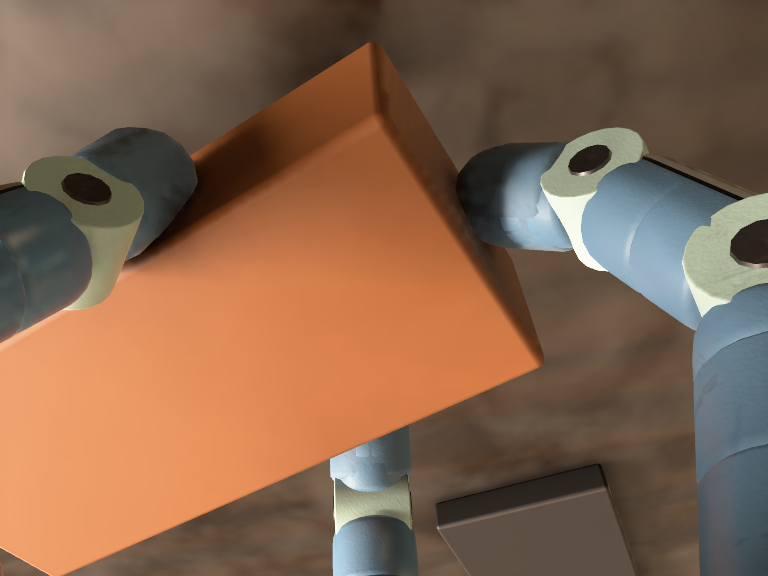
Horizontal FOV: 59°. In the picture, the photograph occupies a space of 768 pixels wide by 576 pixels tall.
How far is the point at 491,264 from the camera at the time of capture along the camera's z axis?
4.78 inches

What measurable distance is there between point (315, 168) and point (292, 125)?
0.054 feet

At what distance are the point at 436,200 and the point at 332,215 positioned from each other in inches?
0.64

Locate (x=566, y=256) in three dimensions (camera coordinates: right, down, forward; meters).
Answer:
(0.061, -0.011, 0.229)

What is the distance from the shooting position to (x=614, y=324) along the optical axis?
25.1 centimetres

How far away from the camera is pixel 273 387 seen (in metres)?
0.128

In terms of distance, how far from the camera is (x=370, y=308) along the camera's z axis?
11.8cm

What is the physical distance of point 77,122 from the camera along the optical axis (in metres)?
0.192

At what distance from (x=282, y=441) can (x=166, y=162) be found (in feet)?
0.197

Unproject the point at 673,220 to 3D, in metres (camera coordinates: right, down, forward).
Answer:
(0.036, -0.008, 0.085)

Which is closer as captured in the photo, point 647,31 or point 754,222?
point 754,222

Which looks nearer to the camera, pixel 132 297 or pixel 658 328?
pixel 132 297

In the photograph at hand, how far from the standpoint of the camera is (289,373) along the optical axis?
4.97 inches

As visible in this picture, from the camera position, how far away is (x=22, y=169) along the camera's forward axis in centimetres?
20.1

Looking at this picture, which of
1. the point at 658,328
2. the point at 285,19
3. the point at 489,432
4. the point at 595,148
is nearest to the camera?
the point at 595,148

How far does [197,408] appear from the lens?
131 mm

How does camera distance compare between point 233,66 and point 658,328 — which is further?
point 658,328

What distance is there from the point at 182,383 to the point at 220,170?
40mm

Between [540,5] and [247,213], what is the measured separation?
0.111 m

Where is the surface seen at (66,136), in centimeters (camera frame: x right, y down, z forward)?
(-9.1, -4.3, 19.5)

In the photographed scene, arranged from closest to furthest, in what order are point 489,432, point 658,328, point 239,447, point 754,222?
point 754,222 < point 239,447 < point 658,328 < point 489,432

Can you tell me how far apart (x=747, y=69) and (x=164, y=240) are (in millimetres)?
165

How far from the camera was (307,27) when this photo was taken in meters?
0.177
